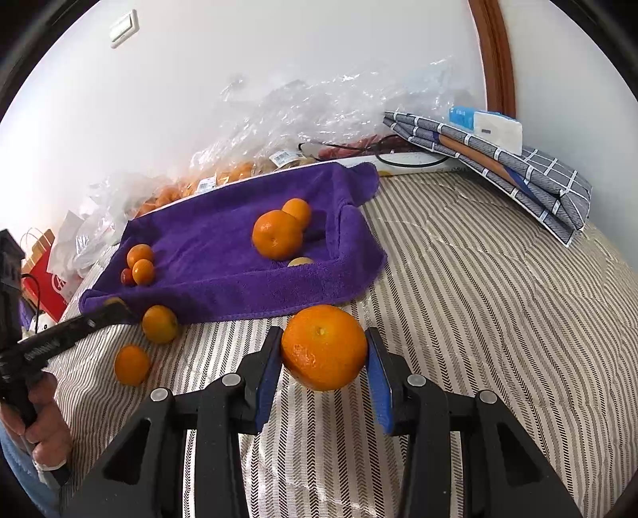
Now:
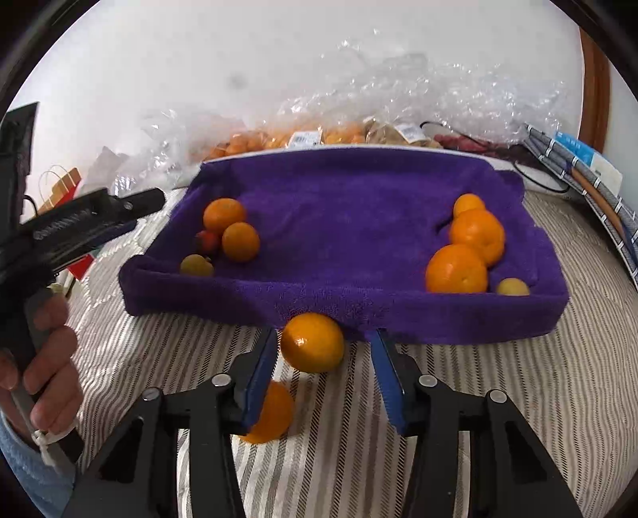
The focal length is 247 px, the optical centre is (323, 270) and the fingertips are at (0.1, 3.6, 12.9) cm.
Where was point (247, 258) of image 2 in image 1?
[149, 282]
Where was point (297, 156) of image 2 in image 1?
[192, 201]
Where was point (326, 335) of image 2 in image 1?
[163, 316]
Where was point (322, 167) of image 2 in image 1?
[211, 205]
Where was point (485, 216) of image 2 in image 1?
[280, 215]
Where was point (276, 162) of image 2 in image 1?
[181, 209]
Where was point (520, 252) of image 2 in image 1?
[331, 234]
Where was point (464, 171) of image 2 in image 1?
[314, 178]
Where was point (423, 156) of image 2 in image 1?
[281, 176]
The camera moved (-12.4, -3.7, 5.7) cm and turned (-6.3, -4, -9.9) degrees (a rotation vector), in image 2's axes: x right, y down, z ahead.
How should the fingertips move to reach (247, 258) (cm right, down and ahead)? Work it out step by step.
Same point in image 1: (149, 282)
Lens distortion: too large to triangulate
Estimated depth: about 18.8 cm
Right of the camera: about -6.0 cm
Down from the camera: about -1.0 cm
From the fingertips = (right, down, depth) - fingertips = (-6.0, -1.0, 18.8) - (0.1, 3.6, 12.9) = (-6.1, -4.6, 5.9) cm
Between the fingers? no
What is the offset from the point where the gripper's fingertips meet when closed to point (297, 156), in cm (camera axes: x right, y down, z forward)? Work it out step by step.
Same point in image 1: (192, 201)
Lens distortion: too large to triangulate
Estimated depth: about 27.4 cm
Right of the camera: about -3.1 cm
Down from the camera: about -13.8 cm
From the fingertips = (right, down, depth) - fingertips = (-3.1, -13.8, 27.4) - (0.1, 3.6, 12.9) = (-3.2, -17.4, 14.5) cm
Between the fingers? no
